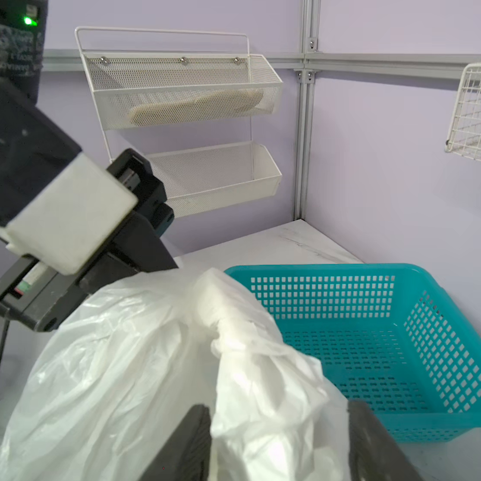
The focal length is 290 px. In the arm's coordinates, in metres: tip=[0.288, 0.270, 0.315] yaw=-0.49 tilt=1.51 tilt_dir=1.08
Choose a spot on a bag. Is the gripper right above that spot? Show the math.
Bag: pixel (259, 367)
Where the gripper would land: (271, 416)
Offset right in the picture ~ -0.005 m
Offset up in the picture ~ 0.012 m
Picture right, in the arm's axes = (cos(yaw), sin(yaw)) = (cos(-0.49), sin(-0.49)) = (0.882, -0.471)
Picture up, in the arm's axes = (-sin(yaw), cos(yaw)) = (0.471, 0.882)
Move = offset right * picture right + offset up * picture up = -0.005 * (0.882, -0.471) + 0.012 * (0.471, 0.882) = (0.001, 0.013) m
Goal = tip + move = (0.288, 0.270) + (0.001, 0.013) = (0.289, 0.283) m
Length of the move = sqrt(0.001**2 + 0.013**2) = 0.013 m
Lined up (within 0.02 m)? 0.013 < 0.02, so yes
